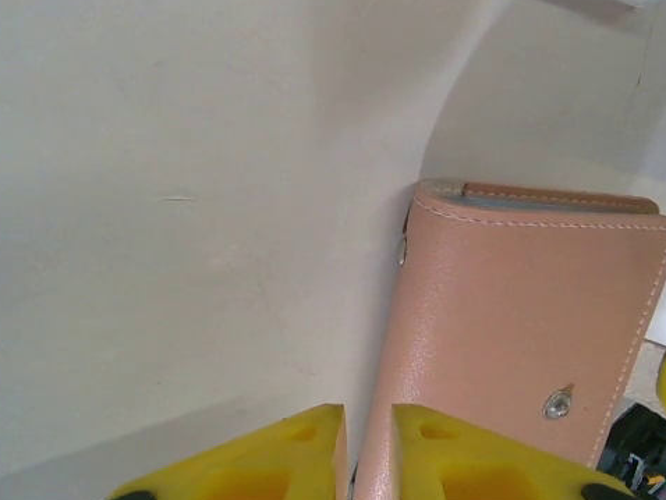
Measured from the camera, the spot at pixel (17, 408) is 8.5 centimetres away.
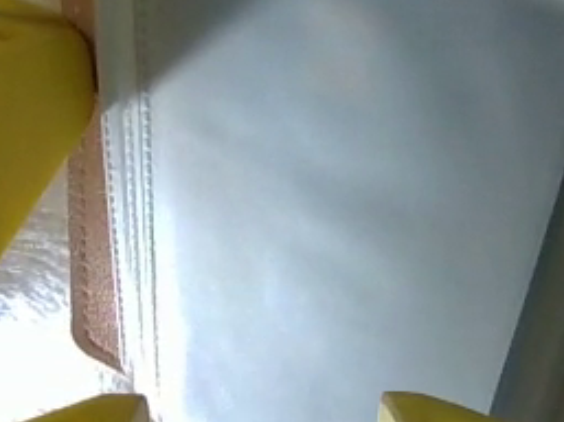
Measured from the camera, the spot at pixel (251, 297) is 13.3 centimetres away.
